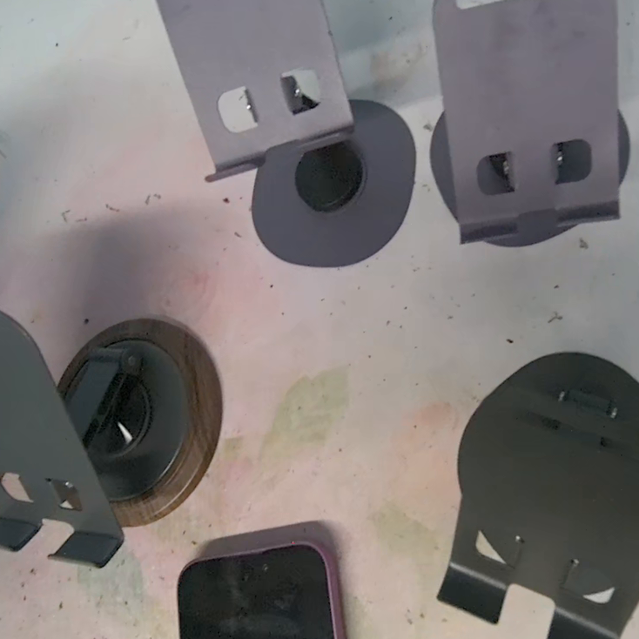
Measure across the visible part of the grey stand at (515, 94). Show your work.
True size ≈ 5.9 cm
Opposite edges: (443, 99), (617, 89)
Apparent size = sqrt((617 - 443)^2 + (99 - 89)^2) = 174 px
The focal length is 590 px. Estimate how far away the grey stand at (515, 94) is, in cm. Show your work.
Depth = focal length * true size / apparent size = 590 * 5.9 / 174 = 20.0 cm
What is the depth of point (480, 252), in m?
0.261
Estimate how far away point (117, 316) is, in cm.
30.6
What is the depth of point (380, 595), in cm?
24.3
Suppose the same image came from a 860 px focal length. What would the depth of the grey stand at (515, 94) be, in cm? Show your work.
Depth = focal length * true size / apparent size = 860 * 5.9 / 174 = 29.2 cm
